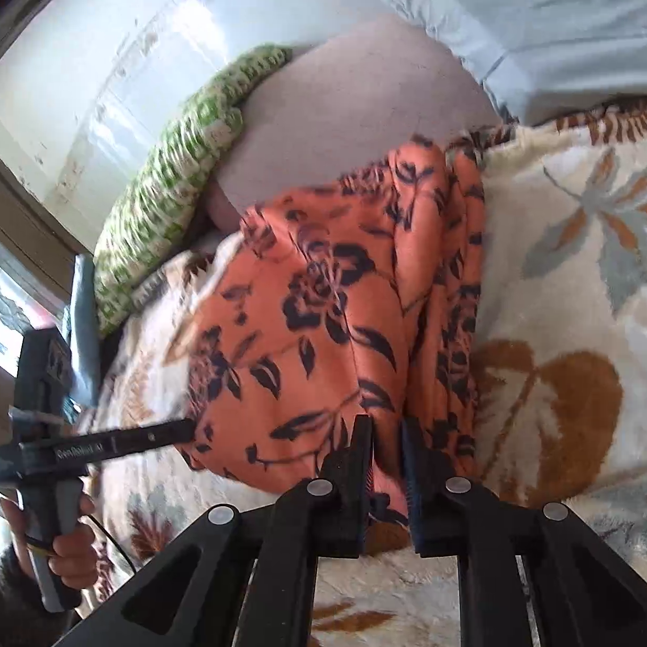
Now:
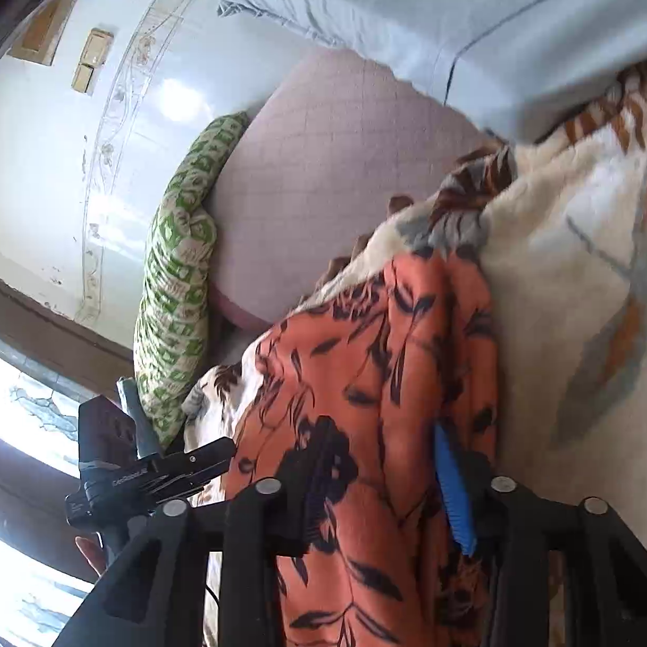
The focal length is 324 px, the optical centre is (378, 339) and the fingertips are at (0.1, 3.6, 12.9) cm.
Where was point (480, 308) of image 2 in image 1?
[476, 186]
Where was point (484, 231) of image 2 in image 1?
[485, 161]
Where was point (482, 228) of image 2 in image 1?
[483, 159]
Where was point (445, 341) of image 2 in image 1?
[446, 199]
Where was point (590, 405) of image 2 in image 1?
[549, 258]
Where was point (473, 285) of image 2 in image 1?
[471, 174]
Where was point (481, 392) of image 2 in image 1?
[475, 226]
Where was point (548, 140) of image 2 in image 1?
[542, 126]
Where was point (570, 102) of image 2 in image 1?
[567, 104]
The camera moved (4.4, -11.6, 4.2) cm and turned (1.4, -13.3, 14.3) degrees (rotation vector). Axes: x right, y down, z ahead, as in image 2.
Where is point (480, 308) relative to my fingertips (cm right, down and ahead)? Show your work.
In image 1: (476, 186)
Lens distortion: too large to triangulate
Depth by eye ≈ 16.1 cm
Right of the camera ≈ 5.3 cm
Down from the camera ≈ -1.6 cm
Offset = (right, down, depth) − fingertips = (5.3, -1.6, 16.1) − (0.1, 3.6, 12.9) = (5.2, -5.2, 3.2) cm
Between the fingers? no
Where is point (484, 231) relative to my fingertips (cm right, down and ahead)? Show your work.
In image 1: (485, 161)
Lens distortion: too large to triangulate
Depth by eye ≈ 19.7 cm
Right of the camera ≈ 7.0 cm
Down from the camera ≈ -7.2 cm
Offset = (right, down, depth) − fingertips = (7.0, -7.2, 19.7) − (0.1, 3.6, 12.9) = (6.9, -10.8, 6.8) cm
Between the fingers? no
